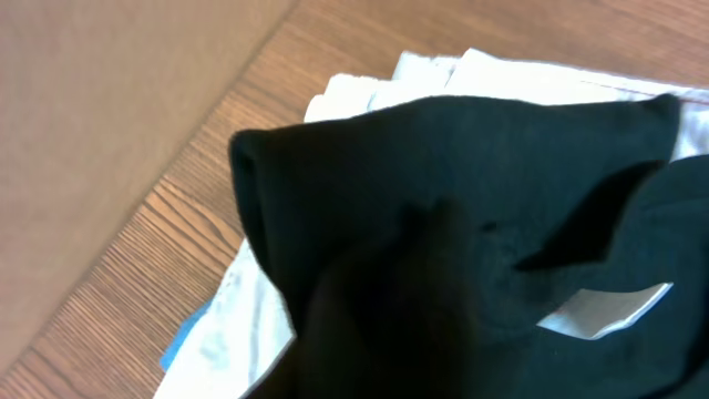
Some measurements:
- Please report how much more distance separates the camera from pixel (96, 276) than from pixel (59, 22). A rough figure will do.
- approximately 11 centimetres
- depth from camera for pixel (53, 160)
A rough figure will do.
- approximately 23 centimetres
- Find which of pixel (114, 21) and pixel (388, 38) lies farther from the camera.
- pixel (388, 38)
- Give me the range from the camera to pixel (193, 182). A rough figure will do.
- approximately 31 centimetres
- Depth of pixel (168, 329) from the viewer? A rough figure will do.
- approximately 28 centimetres
